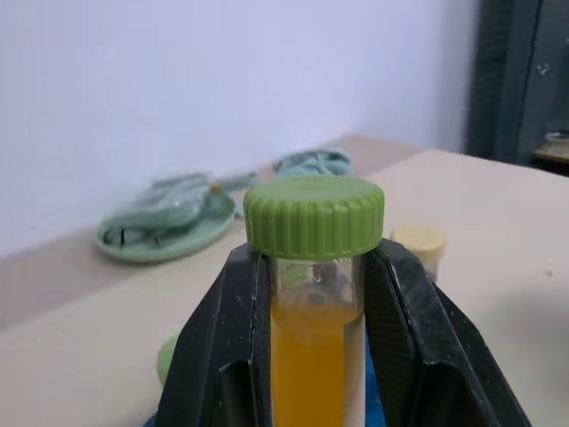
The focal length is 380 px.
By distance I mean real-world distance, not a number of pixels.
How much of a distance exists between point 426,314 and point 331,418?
0.166ft

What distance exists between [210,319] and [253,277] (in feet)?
0.044

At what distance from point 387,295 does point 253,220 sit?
1.26 inches

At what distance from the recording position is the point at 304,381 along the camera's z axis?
93mm

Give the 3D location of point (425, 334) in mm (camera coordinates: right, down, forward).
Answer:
(23, 20, 62)

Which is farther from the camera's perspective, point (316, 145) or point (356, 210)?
point (316, 145)

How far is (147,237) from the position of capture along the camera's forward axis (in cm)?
50.4

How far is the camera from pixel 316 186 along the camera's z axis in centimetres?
9.0

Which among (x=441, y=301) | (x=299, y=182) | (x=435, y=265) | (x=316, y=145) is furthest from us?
(x=316, y=145)

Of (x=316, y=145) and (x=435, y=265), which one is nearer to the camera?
(x=435, y=265)

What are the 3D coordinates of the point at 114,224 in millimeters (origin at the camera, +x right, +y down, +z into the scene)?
(-230, 16, 502)

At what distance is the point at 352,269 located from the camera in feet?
0.273

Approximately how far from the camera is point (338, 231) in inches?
2.98

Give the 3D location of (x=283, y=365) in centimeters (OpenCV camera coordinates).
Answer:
(0.0, 3.8, 9.3)

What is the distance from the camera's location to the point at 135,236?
1.662 feet

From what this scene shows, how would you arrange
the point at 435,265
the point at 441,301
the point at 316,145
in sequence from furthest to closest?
the point at 316,145 > the point at 435,265 > the point at 441,301

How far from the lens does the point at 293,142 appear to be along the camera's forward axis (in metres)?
0.811

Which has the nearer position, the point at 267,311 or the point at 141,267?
the point at 267,311

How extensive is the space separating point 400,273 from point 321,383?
38 millimetres

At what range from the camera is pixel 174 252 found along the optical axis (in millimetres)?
469

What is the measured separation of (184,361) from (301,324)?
3.4cm

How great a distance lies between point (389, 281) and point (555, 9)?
4.258 ft

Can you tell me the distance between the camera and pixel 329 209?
0.074 m
